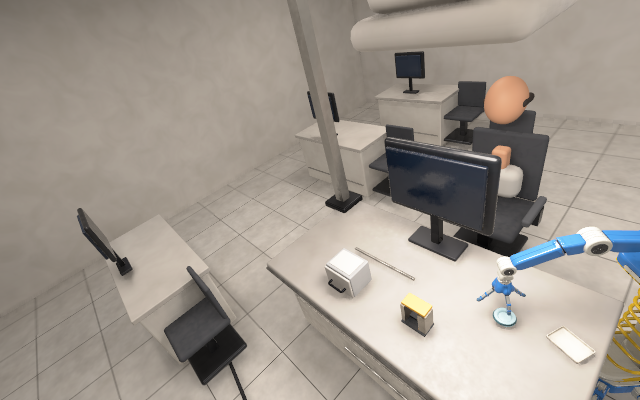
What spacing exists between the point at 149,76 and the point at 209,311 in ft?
11.230

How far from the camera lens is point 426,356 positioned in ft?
5.076

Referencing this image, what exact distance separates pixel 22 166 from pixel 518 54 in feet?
22.374

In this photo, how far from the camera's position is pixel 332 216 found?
2.669 metres

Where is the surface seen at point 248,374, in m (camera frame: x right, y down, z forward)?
(-0.591, 1.443, 2.510)

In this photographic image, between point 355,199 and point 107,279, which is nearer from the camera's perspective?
point 355,199

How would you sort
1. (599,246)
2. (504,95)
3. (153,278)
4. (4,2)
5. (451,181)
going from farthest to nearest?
(4,2) → (153,278) → (504,95) → (451,181) → (599,246)

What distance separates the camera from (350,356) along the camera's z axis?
2312 mm

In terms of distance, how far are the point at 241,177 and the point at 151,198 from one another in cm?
150.0

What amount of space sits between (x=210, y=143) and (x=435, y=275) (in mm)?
4249

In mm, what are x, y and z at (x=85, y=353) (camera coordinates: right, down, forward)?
(-2382, 1559, 3083)

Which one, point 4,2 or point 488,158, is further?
point 4,2

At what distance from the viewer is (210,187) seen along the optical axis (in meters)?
5.244

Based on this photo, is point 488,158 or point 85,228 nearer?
point 488,158

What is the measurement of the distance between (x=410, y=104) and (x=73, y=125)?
4.630 metres

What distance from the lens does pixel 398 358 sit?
157.1cm

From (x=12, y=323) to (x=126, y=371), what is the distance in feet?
7.179

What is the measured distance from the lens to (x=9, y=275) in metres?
3.804

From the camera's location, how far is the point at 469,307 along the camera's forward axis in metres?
1.705

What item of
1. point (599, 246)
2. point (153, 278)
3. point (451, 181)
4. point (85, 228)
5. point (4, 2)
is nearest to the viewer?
point (599, 246)

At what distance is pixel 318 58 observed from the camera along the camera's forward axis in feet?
6.908

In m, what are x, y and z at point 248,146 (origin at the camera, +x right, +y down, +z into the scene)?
(-1.296, -0.970, 5.503)

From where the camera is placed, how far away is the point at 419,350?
1.579 meters
